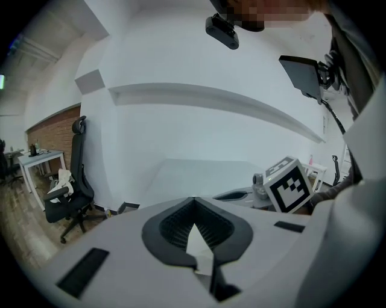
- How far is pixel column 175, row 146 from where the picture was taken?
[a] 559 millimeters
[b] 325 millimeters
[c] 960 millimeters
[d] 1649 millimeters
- c
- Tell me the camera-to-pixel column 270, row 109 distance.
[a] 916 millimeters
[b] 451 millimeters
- a
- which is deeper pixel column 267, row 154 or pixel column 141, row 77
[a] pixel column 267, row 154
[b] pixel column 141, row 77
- a
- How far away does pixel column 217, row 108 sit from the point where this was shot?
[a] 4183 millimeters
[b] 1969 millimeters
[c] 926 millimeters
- c
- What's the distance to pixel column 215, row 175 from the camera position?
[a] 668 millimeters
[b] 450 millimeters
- a
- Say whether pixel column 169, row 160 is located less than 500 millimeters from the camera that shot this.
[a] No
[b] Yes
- a
